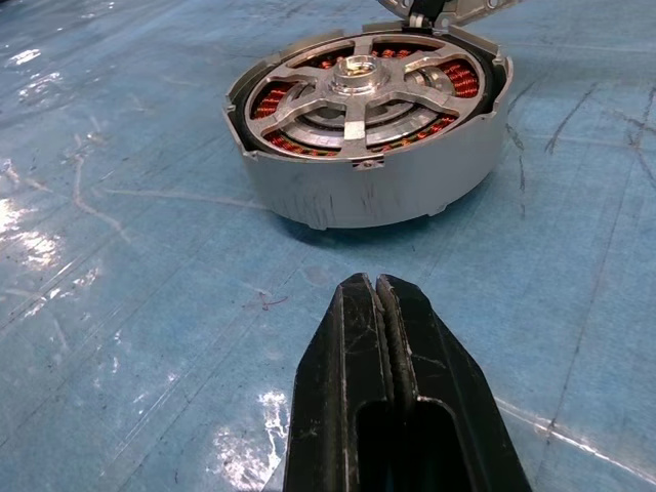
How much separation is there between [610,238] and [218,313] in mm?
116

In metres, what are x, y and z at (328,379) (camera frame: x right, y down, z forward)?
(0.001, 0.020, 0.064)

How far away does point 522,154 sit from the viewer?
0.477ft

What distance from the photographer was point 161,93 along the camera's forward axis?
25.4 cm

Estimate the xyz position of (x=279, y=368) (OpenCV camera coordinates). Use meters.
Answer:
(-0.012, 0.032, 0.109)

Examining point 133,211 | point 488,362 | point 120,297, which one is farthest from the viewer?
point 133,211

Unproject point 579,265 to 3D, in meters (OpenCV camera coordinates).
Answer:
(0.069, 0.004, 0.109)

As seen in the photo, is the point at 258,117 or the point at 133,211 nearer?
the point at 258,117

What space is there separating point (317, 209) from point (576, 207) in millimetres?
79

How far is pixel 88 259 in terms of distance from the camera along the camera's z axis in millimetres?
158

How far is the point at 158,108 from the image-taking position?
0.789 ft

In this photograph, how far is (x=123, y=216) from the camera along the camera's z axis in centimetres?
17.2

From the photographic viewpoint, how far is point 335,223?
124 millimetres

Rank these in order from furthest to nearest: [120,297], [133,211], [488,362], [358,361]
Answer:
1. [133,211]
2. [120,297]
3. [488,362]
4. [358,361]

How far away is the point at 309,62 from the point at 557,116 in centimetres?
10.0

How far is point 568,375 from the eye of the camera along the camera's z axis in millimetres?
92

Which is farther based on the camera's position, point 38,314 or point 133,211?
point 133,211

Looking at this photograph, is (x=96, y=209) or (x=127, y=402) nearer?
(x=127, y=402)

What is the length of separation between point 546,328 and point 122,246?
14.8 cm

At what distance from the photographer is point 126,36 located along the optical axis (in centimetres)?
37.7

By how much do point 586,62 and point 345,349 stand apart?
0.185 meters

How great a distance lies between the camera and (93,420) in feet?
0.367
